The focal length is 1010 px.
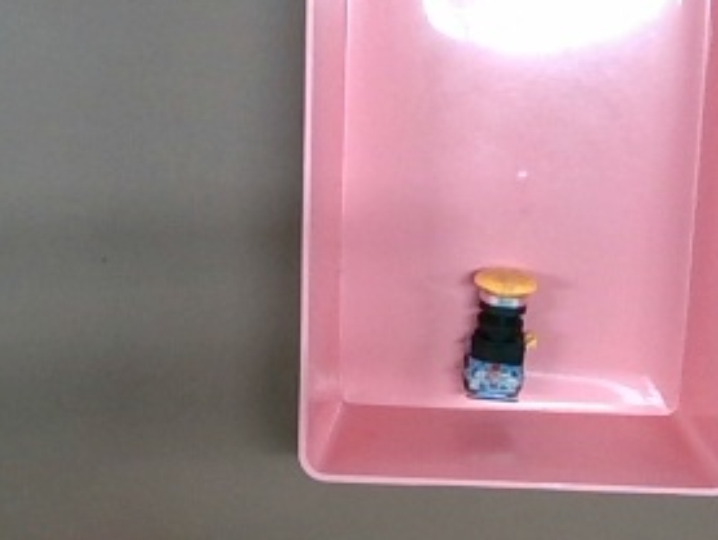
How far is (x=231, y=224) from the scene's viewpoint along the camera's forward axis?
638 mm

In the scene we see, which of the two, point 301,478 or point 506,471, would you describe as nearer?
point 506,471

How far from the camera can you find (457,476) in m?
0.556

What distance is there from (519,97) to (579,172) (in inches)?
2.33

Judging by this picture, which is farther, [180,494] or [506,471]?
[180,494]

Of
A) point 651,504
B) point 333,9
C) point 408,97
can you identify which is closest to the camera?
point 333,9

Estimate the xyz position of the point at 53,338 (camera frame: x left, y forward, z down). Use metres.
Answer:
(0.196, 0.664, 0.044)

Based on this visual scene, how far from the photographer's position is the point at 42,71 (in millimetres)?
629

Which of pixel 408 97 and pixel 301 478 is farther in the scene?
pixel 301 478

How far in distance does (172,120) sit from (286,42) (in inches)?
3.38

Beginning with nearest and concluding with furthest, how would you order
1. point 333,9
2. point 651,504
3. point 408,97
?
1. point 333,9
2. point 408,97
3. point 651,504

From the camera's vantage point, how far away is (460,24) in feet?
1.964

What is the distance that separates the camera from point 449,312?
25.05 inches

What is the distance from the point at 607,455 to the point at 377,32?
11.30 inches

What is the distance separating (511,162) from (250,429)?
242mm

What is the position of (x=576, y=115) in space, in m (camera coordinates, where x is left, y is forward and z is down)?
(-0.133, 0.603, -0.094)

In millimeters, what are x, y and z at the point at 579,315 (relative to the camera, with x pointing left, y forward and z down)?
(-140, 628, 29)

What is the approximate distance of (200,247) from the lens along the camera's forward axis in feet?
2.110

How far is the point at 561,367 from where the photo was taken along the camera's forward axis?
0.636 meters

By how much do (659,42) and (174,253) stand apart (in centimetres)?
32.7

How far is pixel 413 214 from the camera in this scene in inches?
24.64

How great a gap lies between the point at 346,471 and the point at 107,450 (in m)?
0.195

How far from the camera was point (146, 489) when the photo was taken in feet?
2.232
